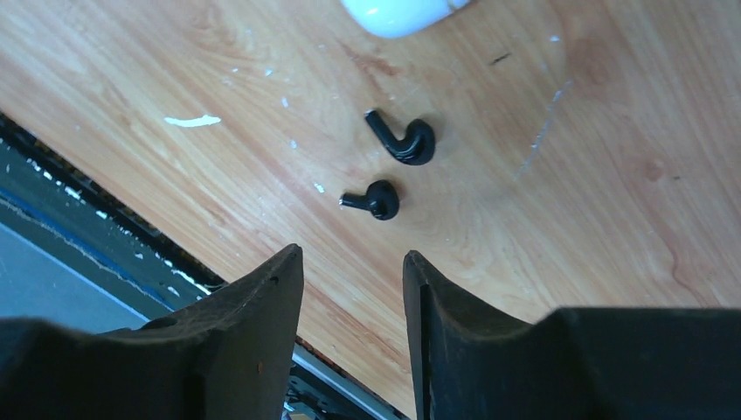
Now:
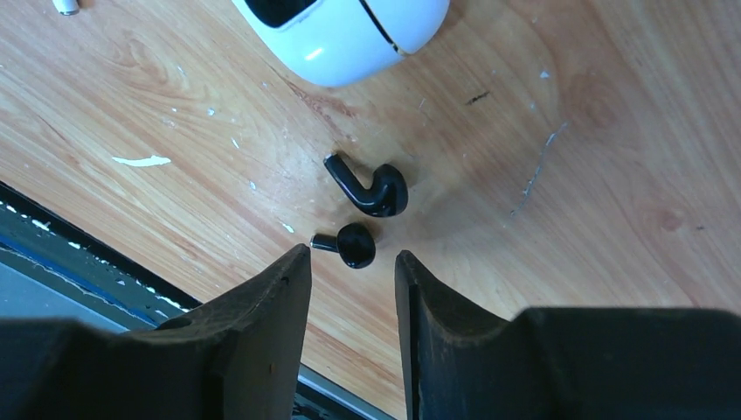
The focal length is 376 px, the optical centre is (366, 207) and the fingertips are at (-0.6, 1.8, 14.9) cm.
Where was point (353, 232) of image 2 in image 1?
[380, 188]
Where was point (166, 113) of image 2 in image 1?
[226, 73]
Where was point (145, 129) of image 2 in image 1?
[203, 88]
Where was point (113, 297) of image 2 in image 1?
[127, 272]
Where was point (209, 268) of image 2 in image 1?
[233, 234]
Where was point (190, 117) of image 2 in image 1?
[248, 77]
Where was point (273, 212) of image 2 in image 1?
[308, 171]
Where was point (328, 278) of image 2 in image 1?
[349, 241]
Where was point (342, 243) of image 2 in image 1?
[369, 199]
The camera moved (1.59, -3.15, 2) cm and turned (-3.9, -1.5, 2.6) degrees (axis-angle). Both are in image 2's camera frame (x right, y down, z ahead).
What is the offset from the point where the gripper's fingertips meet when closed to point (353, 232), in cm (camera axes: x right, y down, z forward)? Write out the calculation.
Match in image 1: (380, 188)
Lens distortion: small
Corrected for the turn = (380, 188) rotated by (3.9, 1.5, -2.6) degrees = (389, 161)
Shift in y = 161 - 232 = -71 px
Pixels from centre = 161 - 207 = -46 px
Depth = (focal length * move down - pixels from centre * move ahead) / shift = (376 * (-3.15) - (-46) * 2) / (-71) = (-1184.4 - (-92)) / (-71) = -1092.4 / (-71) = 15.4 cm
Right of the camera = (x - centre x) * depth / focal length = (353 - 366) * 15.4 / 376 = -0.5 cm
Down from the camera = (y - centre y) * depth / focal length = (232 - 207) * 15.4 / 376 = 1.0 cm
Offset = (right, down, depth) - fingertips = (-0.5, 1.0, 15.4) - (-0.6, 1.8, 14.9) = (0.1, -0.8, 0.5) cm
Between the fingers? maybe
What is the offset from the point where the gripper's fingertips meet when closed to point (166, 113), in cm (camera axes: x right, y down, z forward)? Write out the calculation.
Match in image 1: (226, 73)
Lens distortion: small
Corrected for the turn = (226, 73) rotated by (3.9, 1.5, -2.6) degrees = (227, 51)
Shift in y = 51 - 113 = -62 px
Pixels from centre = 51 - 207 = -156 px
Depth = (focal length * move down - pixels from centre * move ahead) / shift = (376 * (-3.15) - (-156) * 2) / (-62) = (-1184.4 - (-312)) / (-62) = -872.4 / (-62) = 14.1 cm
Right of the camera = (x - centre x) * depth / focal length = (166 - 366) * 14.1 / 376 = -7.5 cm
Down from the camera = (y - centre y) * depth / focal length = (113 - 207) * 14.1 / 376 = -3.5 cm
Offset = (right, down, depth) - fingertips = (-7.5, -3.5, 14.1) - (-0.6, 1.8, 14.9) = (-6.9, -5.3, -0.8) cm
Between the fingers? no
